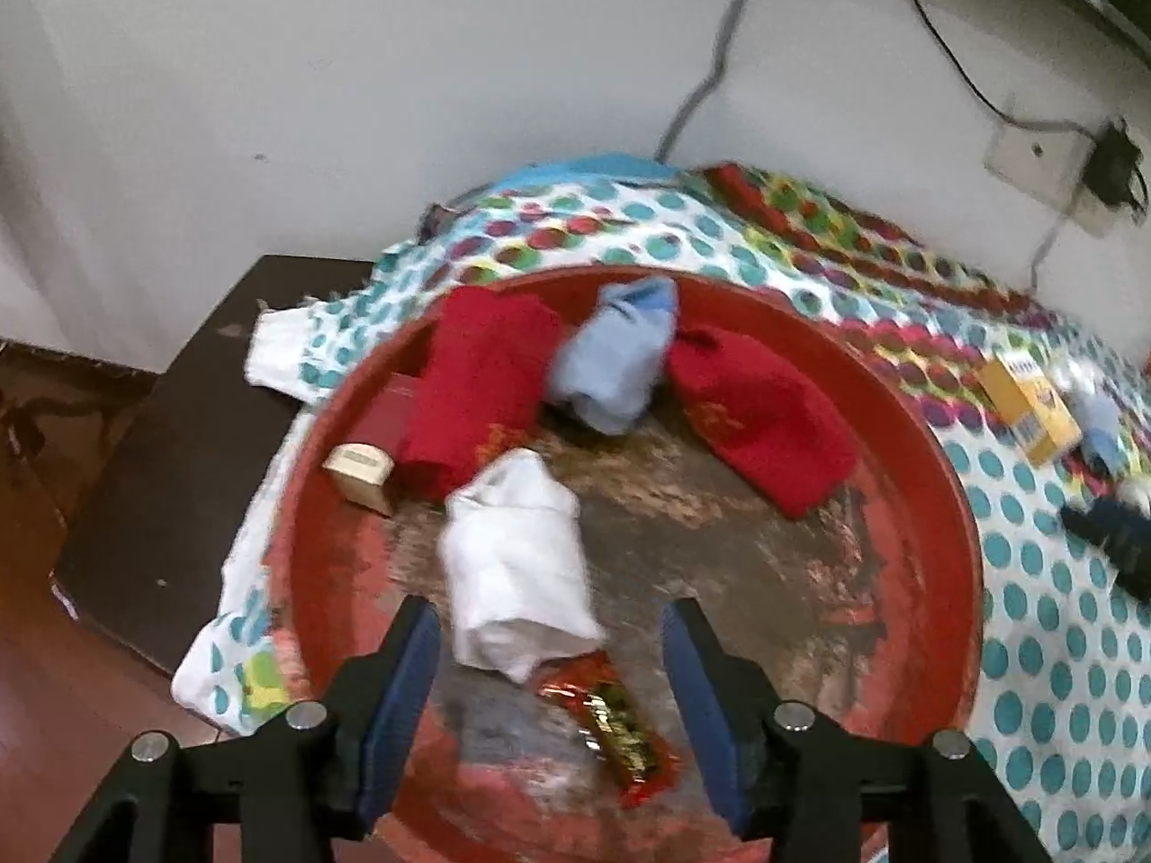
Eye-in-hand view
- With 12 o'clock as straight ahead, which is closer to the direction of the small box at pixel (366, 469) for a viewer in front of the camera looking back at it: 9 o'clock or 3 o'clock? Return JSON.
- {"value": "3 o'clock"}
- Bucketing x into two bins where bin 0 is the right half, which does the part of the round red tray at pixel (941, 549) fall in, column 1 or column 0? Return JSON.
- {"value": "column 0"}
